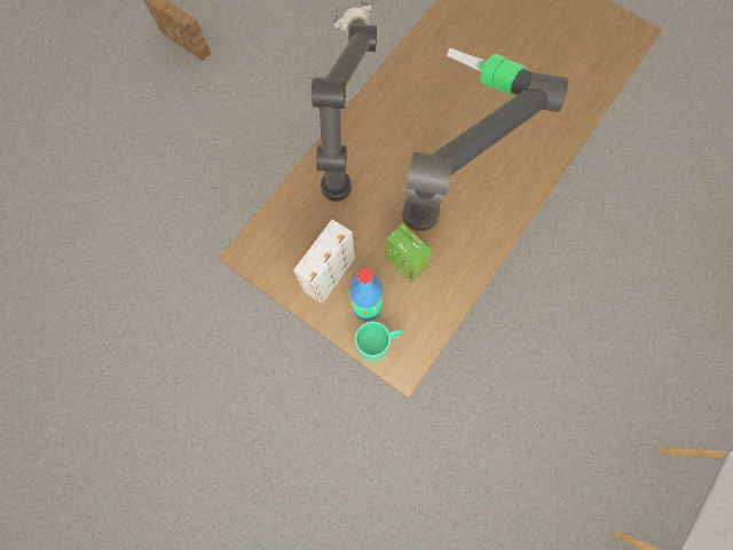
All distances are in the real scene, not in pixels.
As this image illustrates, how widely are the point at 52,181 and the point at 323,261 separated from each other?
1.961 m

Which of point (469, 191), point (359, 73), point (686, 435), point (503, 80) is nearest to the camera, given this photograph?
point (503, 80)

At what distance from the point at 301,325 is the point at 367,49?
50.05 inches

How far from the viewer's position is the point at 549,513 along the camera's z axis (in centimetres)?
207.2

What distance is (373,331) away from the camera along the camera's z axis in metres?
1.367

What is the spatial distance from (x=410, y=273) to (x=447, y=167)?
348 millimetres

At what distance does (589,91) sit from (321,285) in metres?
1.008

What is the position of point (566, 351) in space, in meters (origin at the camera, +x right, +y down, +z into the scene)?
(0.857, 0.326, 2.250)

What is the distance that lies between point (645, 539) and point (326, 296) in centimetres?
166.9

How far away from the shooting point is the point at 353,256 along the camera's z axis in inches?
54.64

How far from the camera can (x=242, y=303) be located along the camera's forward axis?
2.330 metres

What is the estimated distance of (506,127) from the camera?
1149 mm

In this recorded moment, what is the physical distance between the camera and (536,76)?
1.186 metres

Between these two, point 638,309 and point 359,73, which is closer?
point 638,309

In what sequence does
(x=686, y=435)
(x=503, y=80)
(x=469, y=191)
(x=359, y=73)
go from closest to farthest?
1. (x=503, y=80)
2. (x=469, y=191)
3. (x=686, y=435)
4. (x=359, y=73)

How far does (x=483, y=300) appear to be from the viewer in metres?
2.318

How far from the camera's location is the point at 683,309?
2294 millimetres

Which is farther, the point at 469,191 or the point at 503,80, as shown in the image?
the point at 469,191

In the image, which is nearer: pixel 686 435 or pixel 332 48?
pixel 686 435

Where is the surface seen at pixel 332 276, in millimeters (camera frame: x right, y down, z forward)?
(-85, 4, 1318)

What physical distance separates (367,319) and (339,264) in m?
0.164

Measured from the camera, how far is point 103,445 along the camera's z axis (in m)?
2.168

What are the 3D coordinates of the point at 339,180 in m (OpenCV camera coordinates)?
(-0.072, -0.252, 1.398)
